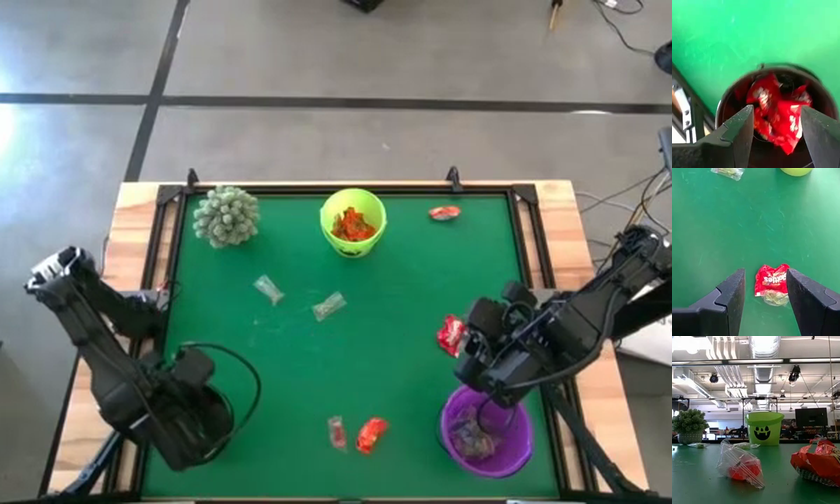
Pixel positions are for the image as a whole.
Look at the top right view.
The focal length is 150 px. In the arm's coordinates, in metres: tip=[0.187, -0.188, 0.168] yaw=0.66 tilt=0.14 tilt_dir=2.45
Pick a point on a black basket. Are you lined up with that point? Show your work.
Black basket: at (730, 101)
Going straight down, the gripper lands at: (772, 76)
Offset right in the picture ≈ -0.057 m
Offset up in the picture ≈ -0.018 m
Picture right, in the arm's axes = (cos(yaw), sin(yaw)) = (cos(0.66), sin(0.66)) = (0.790, 0.613)
Picture up, in the arm's axes = (-sin(yaw), cos(yaw)) = (-0.613, 0.790)
Move = offset right × picture right + offset up × picture up = -0.057 × (0.790, 0.613) + (-0.018) × (-0.613, 0.790) = (-0.034, -0.049) m
New position = tip + move = (0.187, -0.188) + (-0.034, -0.049) = (0.153, -0.237) m
Distance to move = √((-0.034)² + (-0.049)²) = 0.060 m
Lined up (within 0.02 m)? 0.060 ≥ 0.02, so no
